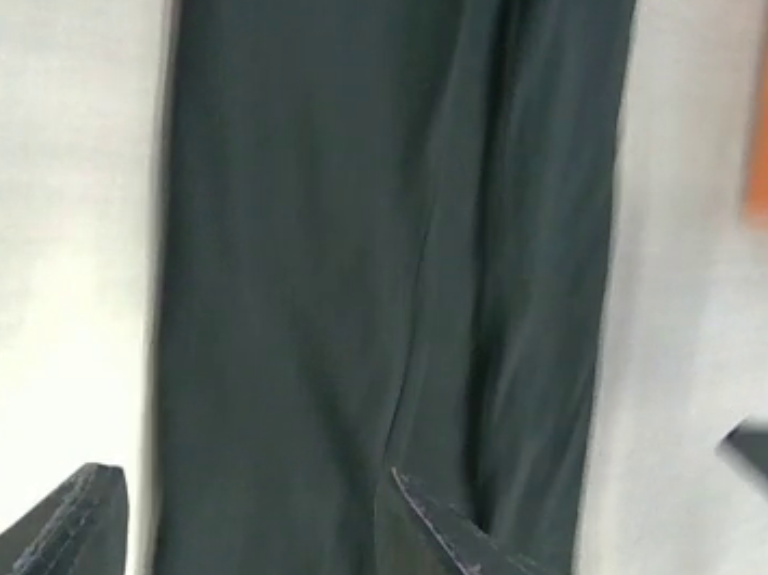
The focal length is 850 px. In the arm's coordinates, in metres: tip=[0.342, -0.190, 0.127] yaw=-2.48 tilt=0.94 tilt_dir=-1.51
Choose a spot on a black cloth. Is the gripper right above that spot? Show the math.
Black cloth: pixel (407, 27)
Going straight down, the gripper lands at: (3, 403)
Error right in the image ~ 0.146 m
Error up in the image ~ 0.121 m
Image right, in the arm's axes = (cos(yaw), sin(yaw)) = (cos(-2.48), sin(-2.48)) = (-0.789, -0.614)
Image up, in the arm's axes = (-sin(yaw), cos(yaw)) = (0.614, -0.789)
Move = error right * image right + error up * image up = 0.146 * (-0.789, -0.614) + 0.121 * (0.614, -0.789) = (-0.041, -0.185) m
Goal = tip + move = (0.342, -0.190) + (-0.041, -0.185) = (0.301, -0.375) m
Distance to move = sqrt((-0.041)**2 + (-0.185)**2) = 0.189 m
Lined up (within 0.02 m)? 0.189 >= 0.02, so no
